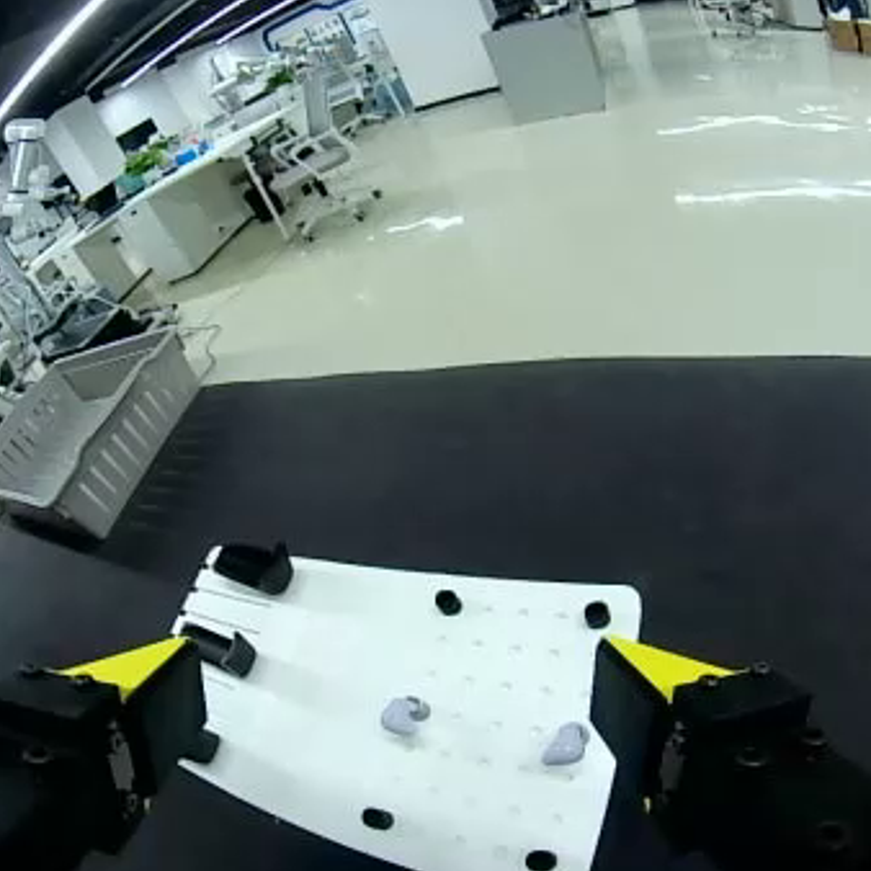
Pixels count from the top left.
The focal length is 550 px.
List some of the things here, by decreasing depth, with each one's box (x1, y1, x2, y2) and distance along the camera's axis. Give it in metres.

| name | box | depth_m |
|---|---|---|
| white desk | [26, 108, 291, 294] | 3.664 |
| gray cabinet | [116, 162, 250, 281] | 3.402 |
| office chair | [271, 67, 381, 242] | 2.905 |
| gray plastic piece | [381, 696, 430, 737] | 0.249 |
| gray plastic piece | [541, 722, 590, 765] | 0.188 |

